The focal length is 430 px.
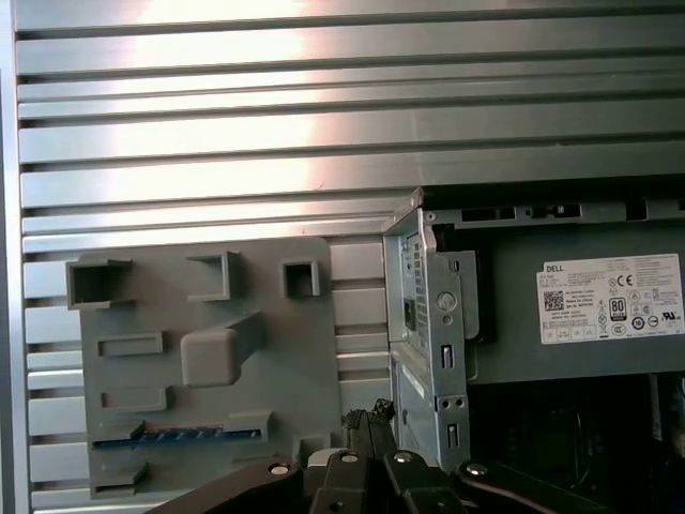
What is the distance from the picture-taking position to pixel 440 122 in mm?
382

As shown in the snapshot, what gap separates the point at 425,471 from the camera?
105 millimetres

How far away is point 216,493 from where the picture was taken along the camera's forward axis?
92 mm

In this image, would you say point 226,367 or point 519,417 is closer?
point 226,367

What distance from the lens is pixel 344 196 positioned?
0.378m

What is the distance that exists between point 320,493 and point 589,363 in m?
0.184

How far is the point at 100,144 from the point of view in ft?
1.232

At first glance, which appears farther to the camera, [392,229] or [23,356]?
[23,356]

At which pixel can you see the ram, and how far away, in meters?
(177, 434), 0.354 meters

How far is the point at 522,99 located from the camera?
0.384m

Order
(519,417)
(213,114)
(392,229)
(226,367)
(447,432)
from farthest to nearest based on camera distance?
(213,114), (519,417), (392,229), (226,367), (447,432)

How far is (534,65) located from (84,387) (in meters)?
0.493

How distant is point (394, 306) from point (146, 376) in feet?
0.725

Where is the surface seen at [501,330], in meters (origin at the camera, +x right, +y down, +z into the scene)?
(0.083, 0.035, 0.218)

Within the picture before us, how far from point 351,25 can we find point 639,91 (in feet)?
0.892

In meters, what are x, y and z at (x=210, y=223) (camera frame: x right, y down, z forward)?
(-0.115, -0.035, 0.375)

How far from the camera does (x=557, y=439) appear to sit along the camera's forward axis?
0.353 meters

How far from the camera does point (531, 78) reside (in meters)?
0.385
